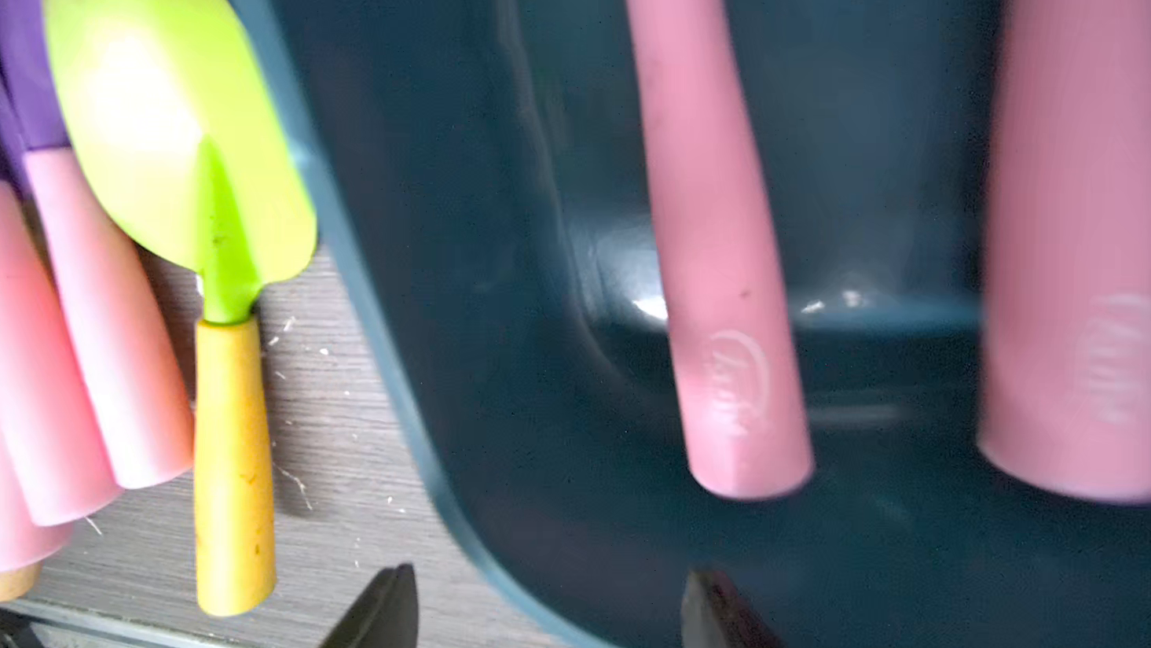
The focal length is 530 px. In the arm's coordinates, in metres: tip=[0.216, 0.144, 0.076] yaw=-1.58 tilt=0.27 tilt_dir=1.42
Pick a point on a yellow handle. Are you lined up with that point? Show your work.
Yellow handle: at (234, 469)
Where the gripper would land: (623, 386)
Error right in the image ≈ -0.126 m
Error up in the image ≈ -0.039 m
Image right, in the arm's axes = (cos(yaw), sin(yaw)) = (cos(-1.58), sin(-1.58)) = (-0.009, -1.000)
Image up, in the arm's axes = (-sin(yaw), cos(yaw)) = (1.000, -0.009)
Move = error right × image right + error up × image up = -0.126 × (-0.009, -1.000) + (-0.039) × (1.000, -0.009) = (-0.038, 0.126) m
New position = tip + move = (0.216, 0.144) + (-0.038, 0.126) = (0.178, 0.270) m
Distance to move = √((-0.038)² + 0.126²) = 0.132 m
Lined up (within 0.02 m)? 0.132 ≥ 0.02, so no
